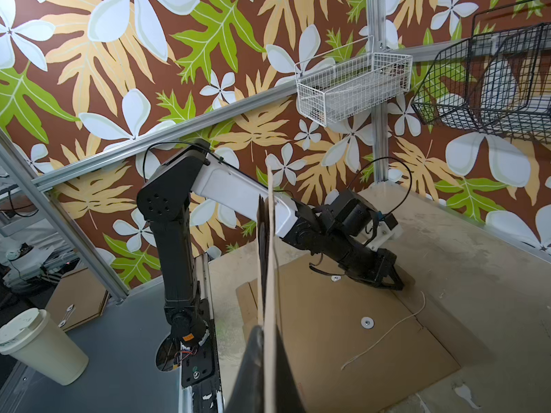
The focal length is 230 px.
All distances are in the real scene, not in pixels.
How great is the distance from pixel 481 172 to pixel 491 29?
293 millimetres

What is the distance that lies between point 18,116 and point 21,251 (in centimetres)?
86.1

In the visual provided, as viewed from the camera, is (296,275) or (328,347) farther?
(296,275)

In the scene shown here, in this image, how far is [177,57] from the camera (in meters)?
0.564

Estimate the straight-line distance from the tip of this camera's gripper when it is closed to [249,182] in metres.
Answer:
0.287

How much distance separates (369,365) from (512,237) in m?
0.473

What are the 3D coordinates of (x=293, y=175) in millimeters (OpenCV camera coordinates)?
(61, -104, 826)

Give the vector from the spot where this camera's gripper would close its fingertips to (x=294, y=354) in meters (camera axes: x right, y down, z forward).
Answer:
(0.043, 0.230, 0.381)

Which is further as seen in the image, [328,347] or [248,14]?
[248,14]

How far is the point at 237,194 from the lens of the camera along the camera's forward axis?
14.27 inches

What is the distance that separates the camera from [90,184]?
60.3cm

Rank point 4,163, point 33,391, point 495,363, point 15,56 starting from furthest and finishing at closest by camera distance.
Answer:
point 33,391 → point 4,163 → point 15,56 → point 495,363

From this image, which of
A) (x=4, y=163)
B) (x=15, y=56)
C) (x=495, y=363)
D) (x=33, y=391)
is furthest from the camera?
(x=33, y=391)

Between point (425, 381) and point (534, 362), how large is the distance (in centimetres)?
16.4

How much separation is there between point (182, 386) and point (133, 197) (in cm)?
47.4

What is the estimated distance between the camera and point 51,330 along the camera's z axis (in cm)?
50.0

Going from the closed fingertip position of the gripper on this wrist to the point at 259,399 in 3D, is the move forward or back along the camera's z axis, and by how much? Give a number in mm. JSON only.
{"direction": "back", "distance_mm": 34}

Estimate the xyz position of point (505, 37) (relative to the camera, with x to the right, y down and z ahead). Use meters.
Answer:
(0.418, -0.289, 0.449)

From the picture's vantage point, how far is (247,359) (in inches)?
2.96

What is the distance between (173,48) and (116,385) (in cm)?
75.8

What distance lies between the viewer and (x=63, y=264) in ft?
3.403

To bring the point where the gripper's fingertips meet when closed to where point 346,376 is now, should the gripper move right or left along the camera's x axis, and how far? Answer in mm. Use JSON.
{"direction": "right", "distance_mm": 131}

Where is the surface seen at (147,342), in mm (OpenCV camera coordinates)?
(-333, 330, 584)

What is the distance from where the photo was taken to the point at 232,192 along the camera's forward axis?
360mm

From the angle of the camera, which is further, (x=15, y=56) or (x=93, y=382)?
(x=93, y=382)

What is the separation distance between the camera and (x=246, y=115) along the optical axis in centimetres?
68.4

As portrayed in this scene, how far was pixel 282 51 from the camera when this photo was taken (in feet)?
2.138
